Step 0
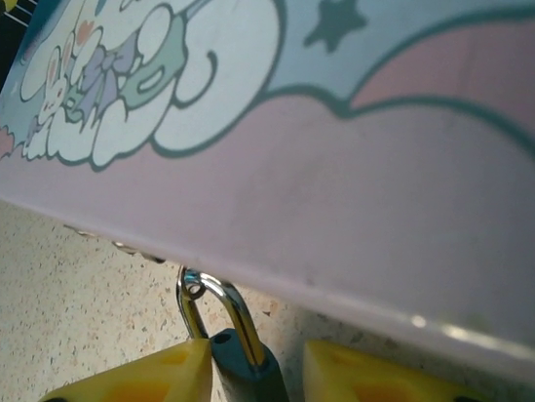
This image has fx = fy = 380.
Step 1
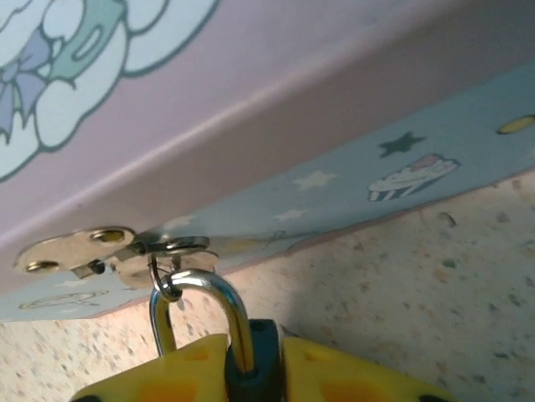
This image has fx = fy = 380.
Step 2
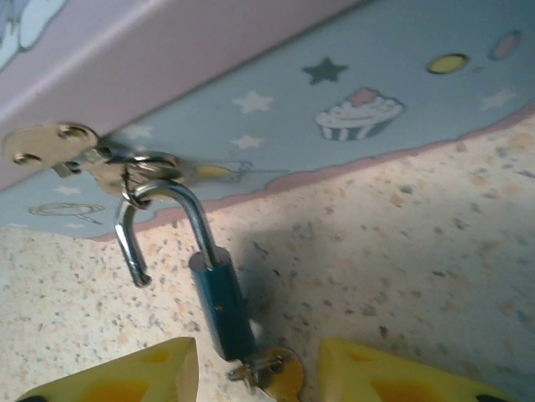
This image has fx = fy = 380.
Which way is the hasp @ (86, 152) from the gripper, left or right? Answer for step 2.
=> left
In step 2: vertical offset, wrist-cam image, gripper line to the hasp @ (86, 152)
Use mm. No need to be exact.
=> up: 49
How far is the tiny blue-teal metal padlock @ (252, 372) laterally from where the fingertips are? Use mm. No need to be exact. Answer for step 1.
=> left: 1
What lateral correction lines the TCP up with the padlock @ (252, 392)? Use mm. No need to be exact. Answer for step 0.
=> left: 1
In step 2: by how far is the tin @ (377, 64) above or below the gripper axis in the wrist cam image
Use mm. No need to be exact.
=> up: 67
